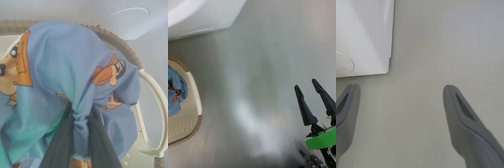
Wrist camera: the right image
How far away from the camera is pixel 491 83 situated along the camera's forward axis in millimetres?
384

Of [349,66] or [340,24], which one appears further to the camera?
[349,66]

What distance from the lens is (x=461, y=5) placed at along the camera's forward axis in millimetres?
470

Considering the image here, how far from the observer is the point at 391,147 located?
36.0cm

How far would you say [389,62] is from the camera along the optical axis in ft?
1.419

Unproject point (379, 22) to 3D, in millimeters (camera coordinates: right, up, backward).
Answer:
(-70, 108, -357)

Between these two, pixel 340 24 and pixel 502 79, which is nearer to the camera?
pixel 340 24

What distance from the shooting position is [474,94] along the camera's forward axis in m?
0.380

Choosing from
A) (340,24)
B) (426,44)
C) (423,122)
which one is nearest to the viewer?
(340,24)

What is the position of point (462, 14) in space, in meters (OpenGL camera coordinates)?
(0.094, 0.152, -0.458)

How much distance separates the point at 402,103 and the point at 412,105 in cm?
1.8

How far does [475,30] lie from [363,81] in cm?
25.4

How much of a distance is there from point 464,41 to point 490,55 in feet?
0.190

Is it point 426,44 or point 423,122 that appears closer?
point 423,122

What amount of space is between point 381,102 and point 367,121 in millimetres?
43

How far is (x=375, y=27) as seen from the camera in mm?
330

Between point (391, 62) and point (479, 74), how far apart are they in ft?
0.566

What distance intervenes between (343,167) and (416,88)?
18.3 cm

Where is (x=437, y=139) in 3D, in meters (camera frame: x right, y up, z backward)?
(0.027, -0.087, -0.357)

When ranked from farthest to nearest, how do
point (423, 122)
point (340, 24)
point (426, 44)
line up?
1. point (426, 44)
2. point (423, 122)
3. point (340, 24)

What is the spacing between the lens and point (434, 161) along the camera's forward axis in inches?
13.52

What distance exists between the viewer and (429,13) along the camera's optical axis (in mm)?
474

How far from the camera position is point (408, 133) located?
36.5 centimetres
